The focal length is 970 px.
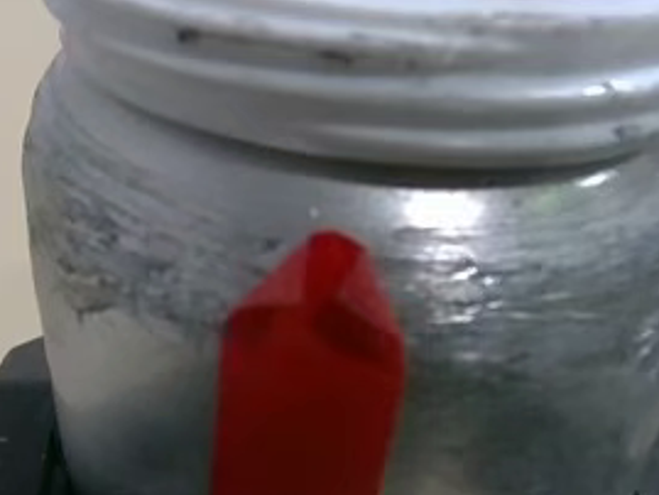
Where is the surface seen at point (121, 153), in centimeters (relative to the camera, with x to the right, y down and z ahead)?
(-1.2, -0.6, 5.6)

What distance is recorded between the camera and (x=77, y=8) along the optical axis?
0.06 m

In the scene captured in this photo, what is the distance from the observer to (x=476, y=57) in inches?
2.06

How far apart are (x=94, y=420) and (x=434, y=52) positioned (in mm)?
31

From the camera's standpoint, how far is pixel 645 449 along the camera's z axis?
6.5 cm

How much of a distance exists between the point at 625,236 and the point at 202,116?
0.084ft

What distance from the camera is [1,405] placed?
0.231 ft

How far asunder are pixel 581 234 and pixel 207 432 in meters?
0.03

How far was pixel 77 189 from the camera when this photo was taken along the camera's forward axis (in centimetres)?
5.8

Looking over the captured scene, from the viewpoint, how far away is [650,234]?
0.194 feet

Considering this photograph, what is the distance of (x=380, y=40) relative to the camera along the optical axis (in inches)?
2.02

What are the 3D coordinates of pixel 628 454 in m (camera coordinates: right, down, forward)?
(0.019, 0.013, 0.063)

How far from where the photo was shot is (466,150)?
0.05 m

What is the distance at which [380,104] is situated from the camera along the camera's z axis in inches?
2.06

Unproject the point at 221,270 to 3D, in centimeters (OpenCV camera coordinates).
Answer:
(-0.6, 0.1, 5.5)

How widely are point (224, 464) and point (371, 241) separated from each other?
0.01 m

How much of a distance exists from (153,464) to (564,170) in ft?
0.10
